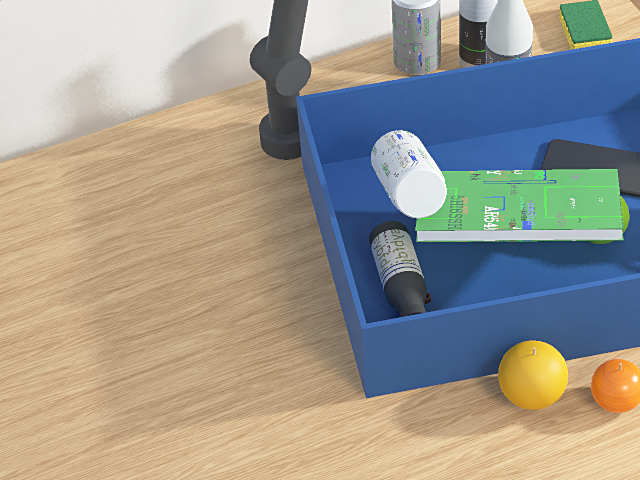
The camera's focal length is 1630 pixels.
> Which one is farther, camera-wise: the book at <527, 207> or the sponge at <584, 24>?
The sponge.
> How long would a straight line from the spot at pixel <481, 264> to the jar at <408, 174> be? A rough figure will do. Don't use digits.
Nineteen centimetres.
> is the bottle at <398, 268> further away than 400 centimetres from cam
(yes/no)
No.
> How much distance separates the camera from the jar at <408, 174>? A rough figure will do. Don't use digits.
One hundred eighty-seven centimetres.
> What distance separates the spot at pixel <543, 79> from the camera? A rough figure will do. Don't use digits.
Two hundred ten centimetres.
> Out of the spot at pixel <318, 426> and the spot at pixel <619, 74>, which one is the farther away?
The spot at pixel <619, 74>.
